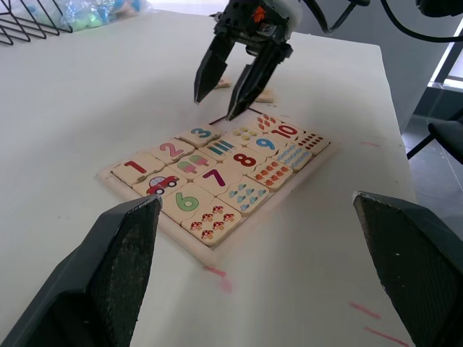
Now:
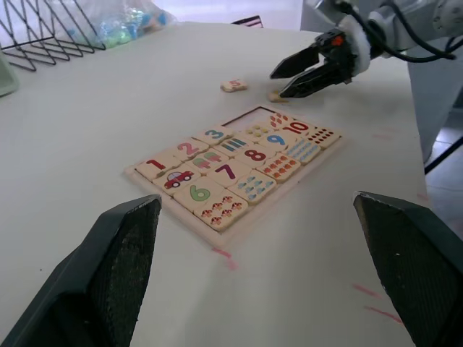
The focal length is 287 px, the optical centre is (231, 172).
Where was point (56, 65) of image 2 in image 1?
[14, 45]
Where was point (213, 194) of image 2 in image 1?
[201, 203]
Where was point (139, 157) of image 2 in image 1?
[116, 159]
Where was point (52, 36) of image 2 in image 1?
[8, 12]
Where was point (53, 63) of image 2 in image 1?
[10, 43]
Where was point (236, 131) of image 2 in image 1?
[223, 132]
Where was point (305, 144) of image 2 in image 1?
[296, 150]
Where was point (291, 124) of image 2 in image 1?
[280, 127]
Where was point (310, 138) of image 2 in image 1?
[300, 143]
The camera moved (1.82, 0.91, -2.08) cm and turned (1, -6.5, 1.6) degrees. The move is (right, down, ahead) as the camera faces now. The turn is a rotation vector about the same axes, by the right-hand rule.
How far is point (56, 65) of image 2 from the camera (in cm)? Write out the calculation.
Same point in image 1: (14, 45)
Lens distortion: small
Corrected for the turn = (14, 45) rotated by (-1, 6.5, -1.6) degrees = (60, 65)
Disparity in x = 60 - 56 = 4 px, too small to triangulate
Depth ≈ 52.7 cm
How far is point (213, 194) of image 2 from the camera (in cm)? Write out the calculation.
Same point in image 1: (201, 203)
Lens distortion: small
Corrected for the turn = (201, 203) rotated by (-1, 6.5, -1.6) degrees = (235, 208)
Disparity in x = 235 - 213 = 22 px
Pixels from centre = 235 - 231 = 4 px
Depth = (focal length × move right - pixels from centre × move ahead) / disparity = (287 × 1.82 - 4 × (-2.08)) / 22 = (522.34 - (-8.32)) / 22 = 530.66 / 22 = 24.1 cm
